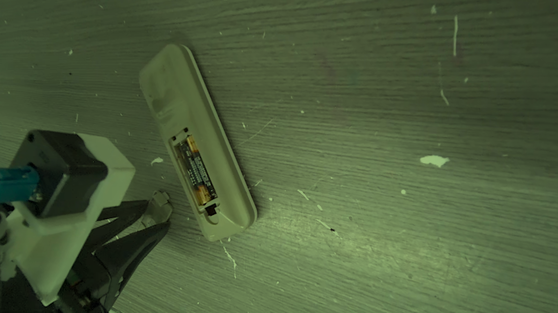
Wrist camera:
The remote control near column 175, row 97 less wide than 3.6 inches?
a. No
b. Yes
b
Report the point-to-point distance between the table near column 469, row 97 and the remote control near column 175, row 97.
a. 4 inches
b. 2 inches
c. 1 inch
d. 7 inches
d
